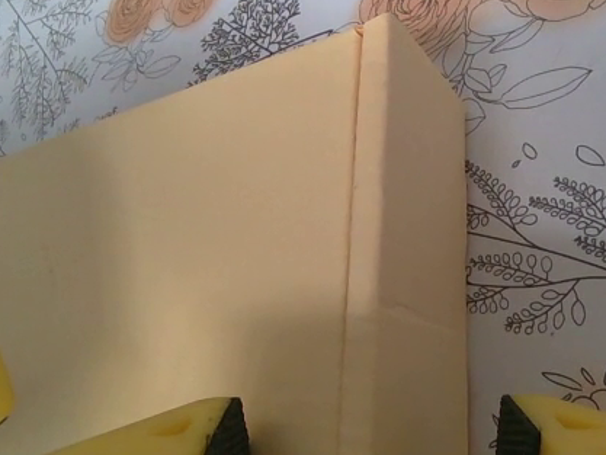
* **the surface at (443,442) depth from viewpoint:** 10.4 centimetres
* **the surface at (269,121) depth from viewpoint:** 11.4 centimetres
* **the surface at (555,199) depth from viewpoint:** 11.5 centimetres
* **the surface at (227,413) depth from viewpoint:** 8.6 centimetres
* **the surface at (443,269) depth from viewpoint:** 11.1 centimetres
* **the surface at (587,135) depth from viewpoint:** 11.4 centimetres
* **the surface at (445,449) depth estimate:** 10.4 centimetres
